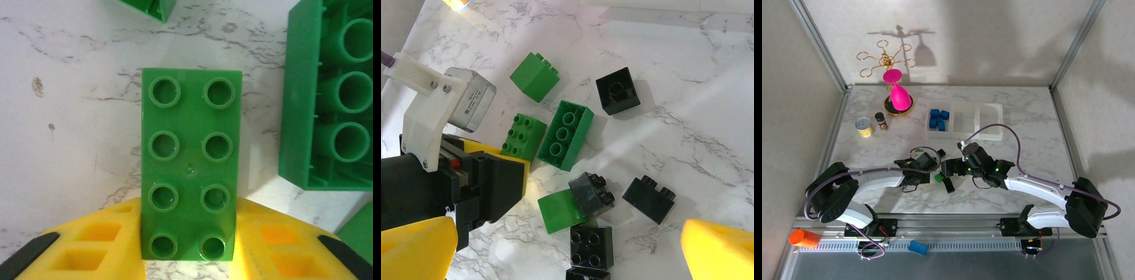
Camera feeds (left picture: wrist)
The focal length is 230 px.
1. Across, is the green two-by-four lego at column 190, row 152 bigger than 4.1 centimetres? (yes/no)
No
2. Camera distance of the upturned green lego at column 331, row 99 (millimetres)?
72 millimetres or so.
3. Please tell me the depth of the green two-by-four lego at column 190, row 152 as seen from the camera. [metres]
Somewhere near 0.072 metres.
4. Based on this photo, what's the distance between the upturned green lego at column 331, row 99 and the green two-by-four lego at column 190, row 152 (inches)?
It comes to 1.9 inches.
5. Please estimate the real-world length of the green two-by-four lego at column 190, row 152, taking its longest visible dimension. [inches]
My estimate is 2.5 inches.
